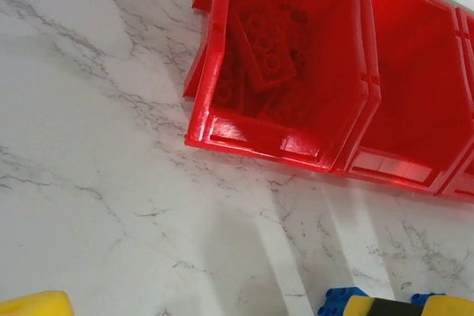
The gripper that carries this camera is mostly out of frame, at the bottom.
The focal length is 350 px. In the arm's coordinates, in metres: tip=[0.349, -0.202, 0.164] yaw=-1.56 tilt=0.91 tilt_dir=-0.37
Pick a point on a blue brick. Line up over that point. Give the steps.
Blue brick: at (330, 313)
Where the gripper would land: (148, 310)
Gap right in the picture ~ 0.134 m
Gap up in the picture ~ 0.000 m
Picture right, in the arm's axes = (cos(yaw), sin(yaw)) = (cos(-1.56), sin(-1.56)) = (0.011, -1.000)
Picture up, in the arm's axes = (-sin(yaw), cos(yaw)) = (1.000, 0.011)
Move = gap right * picture right + gap up * picture up = 0.134 * (0.011, -1.000) + 0.000 * (1.000, 0.011) = (0.001, -0.134) m
Target = tip + move = (0.349, -0.202) + (0.001, -0.134) = (0.350, -0.336) m
Length of the move = sqrt(0.001**2 + (-0.134)**2) = 0.134 m
Lined up to begin with (within 0.02 m)? 0.134 >= 0.02, so no
